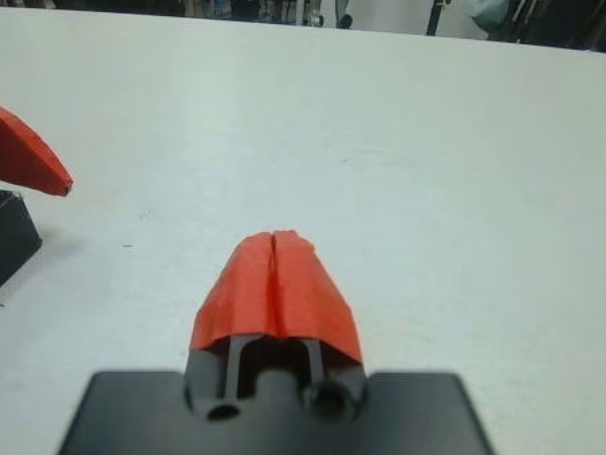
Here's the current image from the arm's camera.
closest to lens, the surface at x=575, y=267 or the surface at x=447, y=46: The surface at x=575, y=267.
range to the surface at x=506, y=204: 8.8 inches.
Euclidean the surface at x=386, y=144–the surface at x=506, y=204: 3.5 inches.
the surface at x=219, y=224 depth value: 7.2 inches.
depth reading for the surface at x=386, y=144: 11.1 inches.
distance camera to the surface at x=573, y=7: 76.4 inches.
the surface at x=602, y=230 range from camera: 8.3 inches.
